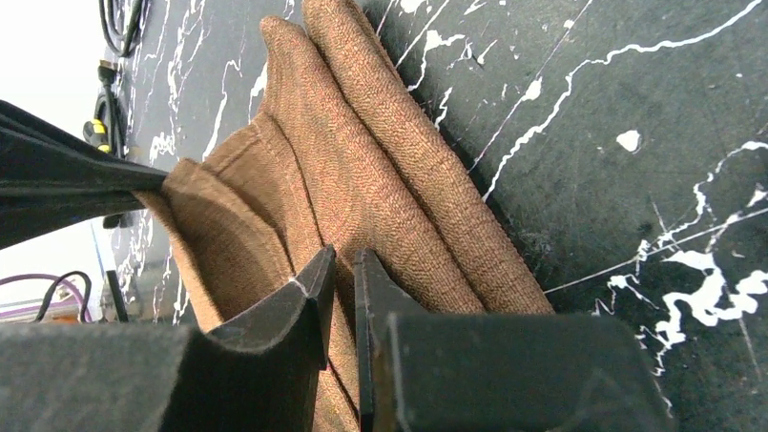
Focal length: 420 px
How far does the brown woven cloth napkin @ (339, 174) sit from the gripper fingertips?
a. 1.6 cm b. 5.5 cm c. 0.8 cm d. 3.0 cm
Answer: d.
